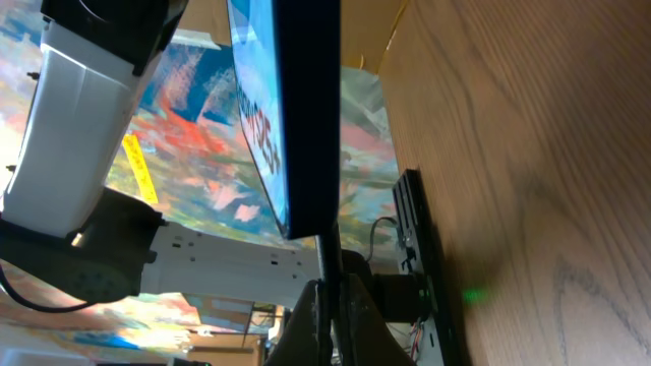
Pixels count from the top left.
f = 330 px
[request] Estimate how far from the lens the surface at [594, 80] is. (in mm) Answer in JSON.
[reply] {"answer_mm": 269}
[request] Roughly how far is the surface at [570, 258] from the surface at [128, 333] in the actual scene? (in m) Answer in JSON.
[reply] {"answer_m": 3.974}
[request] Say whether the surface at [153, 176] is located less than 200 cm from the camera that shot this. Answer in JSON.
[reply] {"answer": true}
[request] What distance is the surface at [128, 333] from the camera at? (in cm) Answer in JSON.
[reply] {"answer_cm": 327.8}
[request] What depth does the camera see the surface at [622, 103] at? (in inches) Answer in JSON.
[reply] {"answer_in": 9.7}
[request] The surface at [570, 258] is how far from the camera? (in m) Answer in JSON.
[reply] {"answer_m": 0.272}
